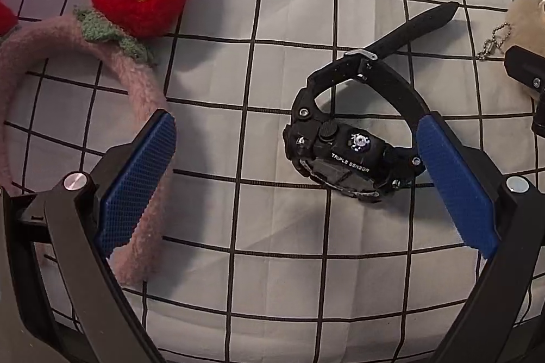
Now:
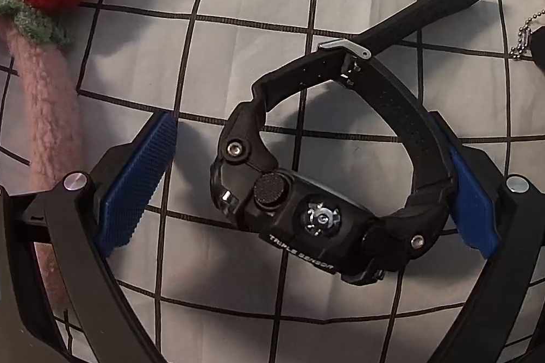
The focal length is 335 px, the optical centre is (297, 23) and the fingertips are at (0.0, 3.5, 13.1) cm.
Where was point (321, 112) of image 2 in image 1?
[346, 100]
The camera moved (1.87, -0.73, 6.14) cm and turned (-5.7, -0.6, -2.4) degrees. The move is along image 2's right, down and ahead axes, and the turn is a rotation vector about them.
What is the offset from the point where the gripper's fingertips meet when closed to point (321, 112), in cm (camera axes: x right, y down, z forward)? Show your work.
In image 1: (346, 100)
Lens distortion: small
Corrected for the turn = (346, 100) rotated by (5.7, 0.6, 2.4) degrees = (346, 68)
Shift in y = 68 - 112 = -44 px
Pixels from centre = 68 - 23 = 45 px
Depth = (focal length × move down - pixels from centre × move ahead) / shift = (335 × (-0.73) - 45 × 6.14) / (-44) = (-244.55 - 276.3) / (-44) = -520.85 / (-44) = 11.8 cm
Right of the camera = (x - centre x) × depth / focal length = (321 - 297) × 11.8 / 335 = 0.8 cm
Down from the camera = (y - centre y) × depth / focal length = (112 - 23) × 11.8 / 335 = 3.1 cm
From the fingertips = (right, down, depth) - fingertips = (0.8, 3.1, 11.8) - (0.0, 3.5, 13.1) = (0.8, -0.4, -1.3) cm
If I closed now, would that point be between the fingertips? yes
